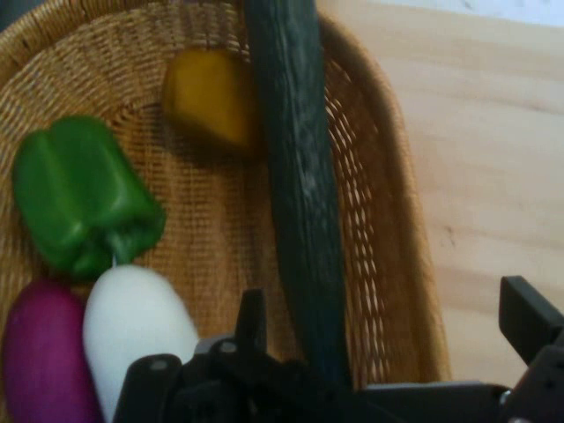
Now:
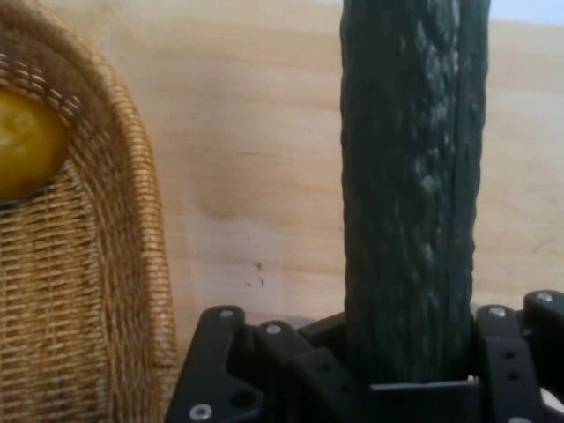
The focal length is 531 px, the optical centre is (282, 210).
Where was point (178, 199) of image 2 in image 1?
hidden
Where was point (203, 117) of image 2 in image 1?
hidden
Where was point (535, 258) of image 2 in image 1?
out of view
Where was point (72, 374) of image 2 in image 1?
hidden
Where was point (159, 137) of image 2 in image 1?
hidden
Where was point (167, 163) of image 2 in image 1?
hidden
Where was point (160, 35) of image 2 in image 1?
[358, 37]
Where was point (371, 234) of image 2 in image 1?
out of view
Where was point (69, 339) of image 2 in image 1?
hidden
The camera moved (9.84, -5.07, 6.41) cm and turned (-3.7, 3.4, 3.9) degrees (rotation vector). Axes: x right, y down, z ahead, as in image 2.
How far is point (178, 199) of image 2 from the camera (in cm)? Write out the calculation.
In image 1: hidden, so can't triangulate
Depth ≈ 30.4 cm
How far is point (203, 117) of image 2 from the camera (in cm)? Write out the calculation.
In image 1: hidden, so can't triangulate
Depth ≈ 31.8 cm
